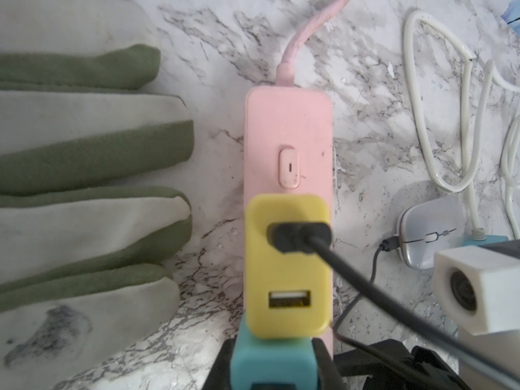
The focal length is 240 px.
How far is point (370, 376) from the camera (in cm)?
15.2
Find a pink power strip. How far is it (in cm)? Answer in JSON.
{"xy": [287, 113], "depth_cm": 11.2}
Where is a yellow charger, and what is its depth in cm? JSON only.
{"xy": [287, 279], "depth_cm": 7.0}
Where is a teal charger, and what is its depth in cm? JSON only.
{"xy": [266, 360], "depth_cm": 6.8}
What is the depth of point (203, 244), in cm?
12.4
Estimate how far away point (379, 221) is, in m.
0.201
